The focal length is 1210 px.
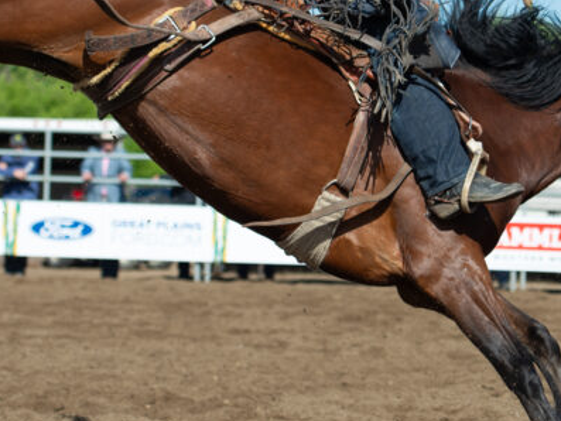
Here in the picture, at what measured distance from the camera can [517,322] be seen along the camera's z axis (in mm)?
5173

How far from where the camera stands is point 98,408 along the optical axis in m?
7.86

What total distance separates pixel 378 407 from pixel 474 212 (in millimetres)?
2986

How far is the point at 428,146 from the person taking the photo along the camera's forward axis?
5.11 m

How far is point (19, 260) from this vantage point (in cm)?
1678

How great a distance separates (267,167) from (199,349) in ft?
17.3

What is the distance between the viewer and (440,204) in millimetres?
5119

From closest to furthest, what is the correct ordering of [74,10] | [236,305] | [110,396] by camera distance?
[74,10] → [110,396] → [236,305]

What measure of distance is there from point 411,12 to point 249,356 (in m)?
5.15

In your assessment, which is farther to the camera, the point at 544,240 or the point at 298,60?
the point at 544,240

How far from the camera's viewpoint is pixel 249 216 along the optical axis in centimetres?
529

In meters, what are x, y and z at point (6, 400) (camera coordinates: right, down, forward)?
(-1.75, 1.21, 8.05)

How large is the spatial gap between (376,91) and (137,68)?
3.32 feet

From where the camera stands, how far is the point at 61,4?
5000 millimetres

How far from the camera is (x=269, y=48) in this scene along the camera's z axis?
16.8ft

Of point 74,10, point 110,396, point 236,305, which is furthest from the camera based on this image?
point 236,305

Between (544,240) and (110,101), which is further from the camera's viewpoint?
(544,240)

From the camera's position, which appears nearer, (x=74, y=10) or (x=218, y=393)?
(x=74, y=10)

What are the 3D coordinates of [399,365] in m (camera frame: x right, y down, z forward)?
(0.93, 1.21, 9.51)

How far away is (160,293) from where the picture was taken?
1401 centimetres

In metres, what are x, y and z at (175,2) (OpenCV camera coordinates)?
(-0.44, -0.88, 5.08)

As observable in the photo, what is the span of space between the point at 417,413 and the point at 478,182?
3.07 meters

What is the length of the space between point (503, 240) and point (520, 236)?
22 centimetres
